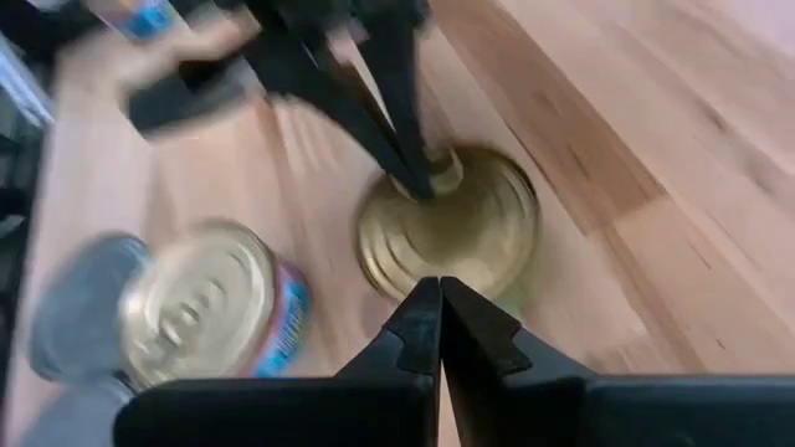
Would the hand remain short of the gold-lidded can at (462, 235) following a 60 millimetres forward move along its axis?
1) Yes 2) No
1
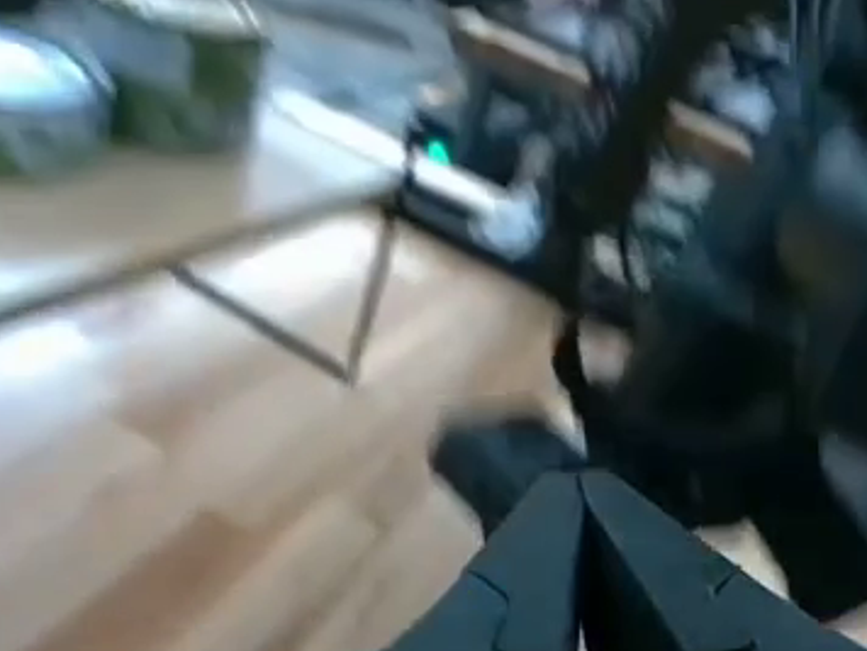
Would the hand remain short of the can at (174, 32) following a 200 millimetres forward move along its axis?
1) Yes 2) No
1
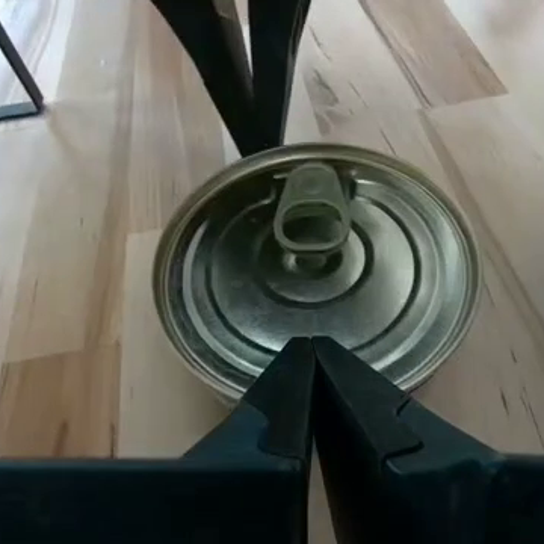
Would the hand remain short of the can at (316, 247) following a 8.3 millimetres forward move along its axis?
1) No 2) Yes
2
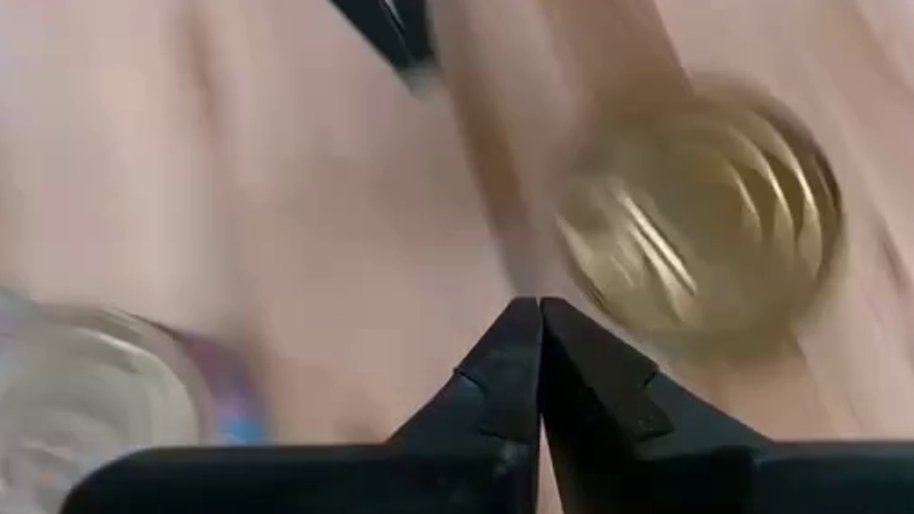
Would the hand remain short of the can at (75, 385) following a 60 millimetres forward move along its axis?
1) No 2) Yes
1
